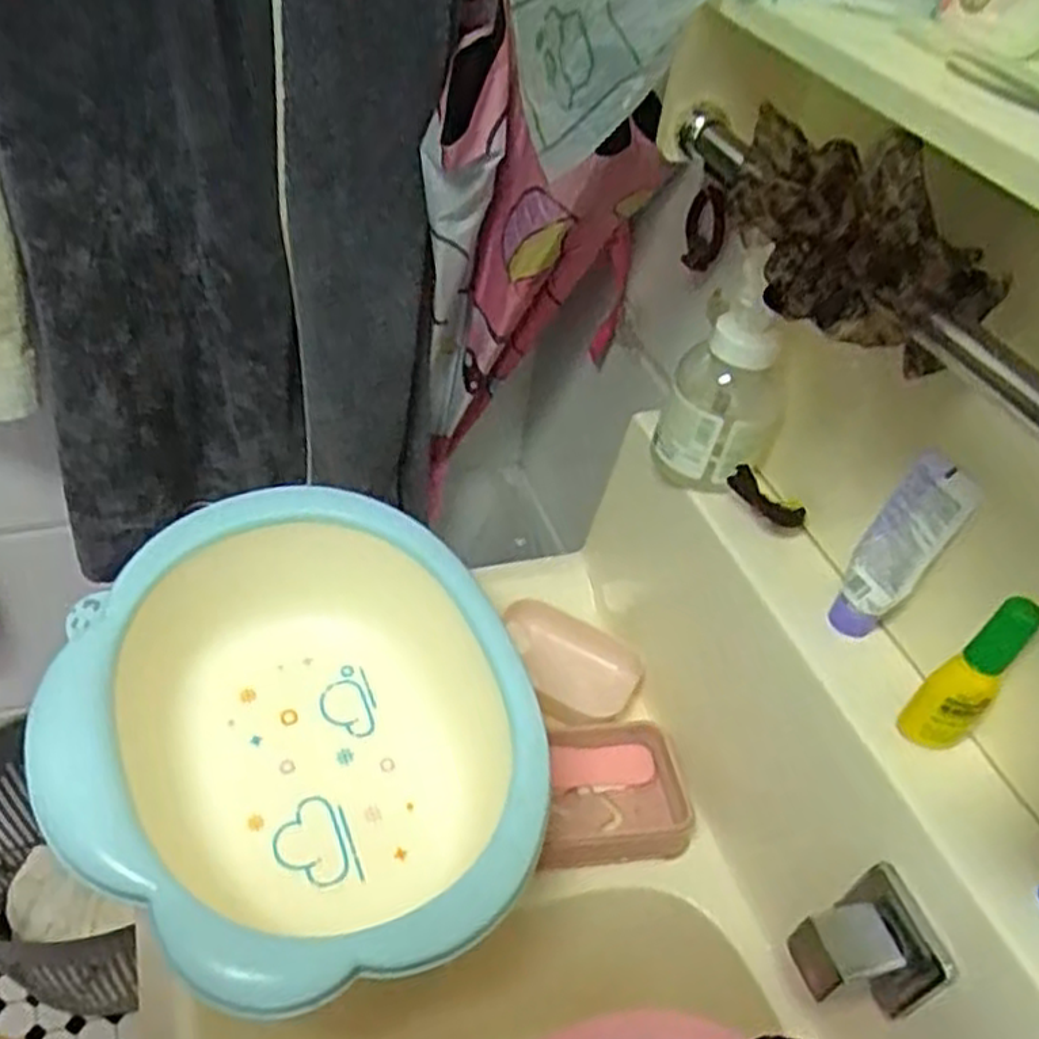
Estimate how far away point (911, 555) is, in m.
0.489
